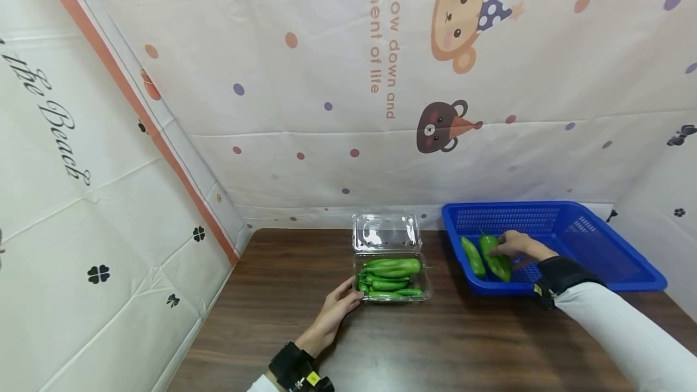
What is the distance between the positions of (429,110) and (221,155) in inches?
18.12

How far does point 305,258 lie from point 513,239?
0.500 meters

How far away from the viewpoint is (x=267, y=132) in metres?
0.523

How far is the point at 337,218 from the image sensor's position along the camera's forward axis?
0.734 m

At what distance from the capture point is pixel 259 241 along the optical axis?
2.487ft

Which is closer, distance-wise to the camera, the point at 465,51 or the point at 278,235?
the point at 465,51

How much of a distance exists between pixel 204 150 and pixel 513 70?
62.5cm

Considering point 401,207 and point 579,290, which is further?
point 401,207

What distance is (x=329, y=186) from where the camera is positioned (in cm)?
62.9

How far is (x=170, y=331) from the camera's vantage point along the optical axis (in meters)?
0.520

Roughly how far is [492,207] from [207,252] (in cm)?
73.0

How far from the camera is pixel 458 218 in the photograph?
67.3 cm

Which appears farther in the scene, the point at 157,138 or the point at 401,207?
the point at 401,207

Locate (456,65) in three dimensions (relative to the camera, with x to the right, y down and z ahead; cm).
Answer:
(17.6, -23.1, 40.7)

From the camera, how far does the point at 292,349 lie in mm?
423

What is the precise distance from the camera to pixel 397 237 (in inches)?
26.20

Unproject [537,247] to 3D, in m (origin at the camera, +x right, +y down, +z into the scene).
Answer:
(0.326, 0.101, 0.432)

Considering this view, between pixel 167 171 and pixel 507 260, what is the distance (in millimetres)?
726

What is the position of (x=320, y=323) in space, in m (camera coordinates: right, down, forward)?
(-0.048, 0.258, 0.452)

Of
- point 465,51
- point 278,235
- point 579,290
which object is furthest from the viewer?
point 278,235

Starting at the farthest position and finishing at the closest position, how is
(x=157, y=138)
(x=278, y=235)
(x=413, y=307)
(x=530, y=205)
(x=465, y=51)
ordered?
(x=278, y=235) → (x=530, y=205) → (x=413, y=307) → (x=157, y=138) → (x=465, y=51)

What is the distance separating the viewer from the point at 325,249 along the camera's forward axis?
29.28 inches

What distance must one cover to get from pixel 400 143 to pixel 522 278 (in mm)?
375
